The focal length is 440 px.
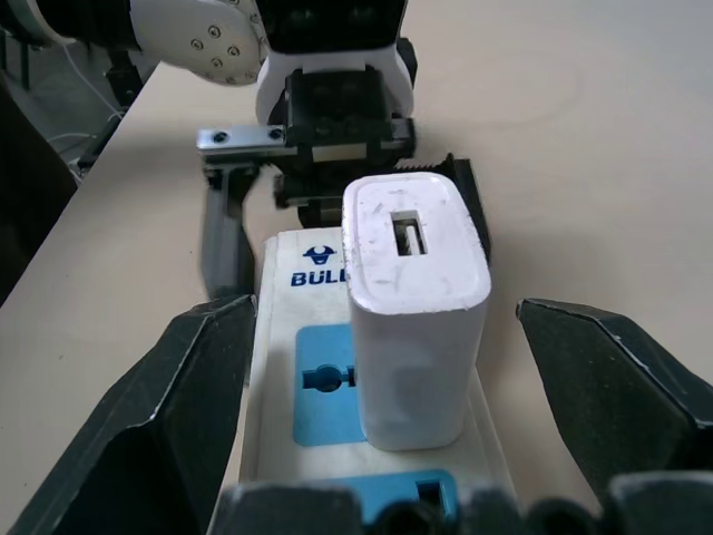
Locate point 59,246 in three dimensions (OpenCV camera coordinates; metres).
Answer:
(-0.142, -0.010, 0.212)

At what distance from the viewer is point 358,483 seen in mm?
86

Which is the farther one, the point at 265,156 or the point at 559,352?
the point at 265,156

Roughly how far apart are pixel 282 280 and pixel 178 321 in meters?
0.059

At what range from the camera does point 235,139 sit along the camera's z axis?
0.152 meters

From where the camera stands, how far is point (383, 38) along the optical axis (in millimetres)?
154

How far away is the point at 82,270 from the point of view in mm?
198

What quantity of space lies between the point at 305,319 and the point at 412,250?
0.050 m

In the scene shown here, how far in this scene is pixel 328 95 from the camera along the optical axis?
0.159 m

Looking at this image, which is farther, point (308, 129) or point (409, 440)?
point (308, 129)

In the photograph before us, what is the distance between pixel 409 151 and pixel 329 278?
56mm

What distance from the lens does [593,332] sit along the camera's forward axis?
0.074 m

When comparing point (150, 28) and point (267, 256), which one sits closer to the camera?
point (267, 256)

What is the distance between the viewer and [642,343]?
2.76 inches

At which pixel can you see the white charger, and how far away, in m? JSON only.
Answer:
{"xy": [414, 302], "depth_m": 0.073}

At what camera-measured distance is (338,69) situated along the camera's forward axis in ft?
0.542

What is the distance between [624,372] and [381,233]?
0.152 ft

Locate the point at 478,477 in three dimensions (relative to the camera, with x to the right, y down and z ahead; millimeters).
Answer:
(26, 43, 89)
